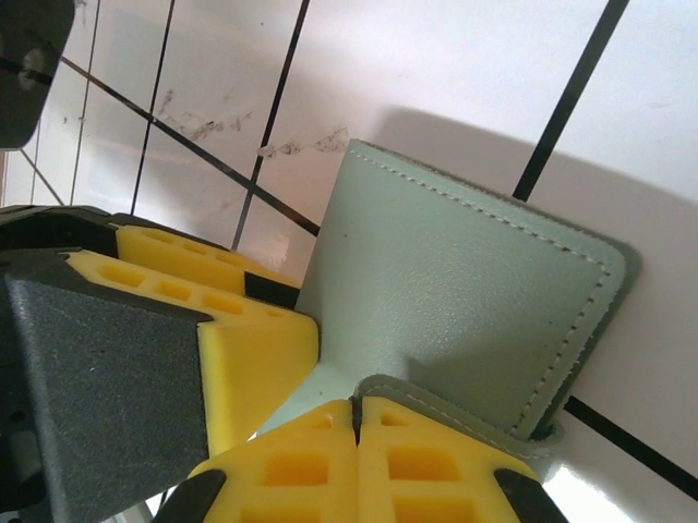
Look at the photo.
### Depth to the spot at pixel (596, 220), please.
3.7 in

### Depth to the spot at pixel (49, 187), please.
13.7 in

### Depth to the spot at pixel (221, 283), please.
5.4 in

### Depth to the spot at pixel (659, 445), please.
3.4 in

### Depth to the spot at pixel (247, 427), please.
4.0 in

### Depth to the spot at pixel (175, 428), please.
3.7 in

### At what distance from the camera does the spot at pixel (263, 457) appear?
2.7 in

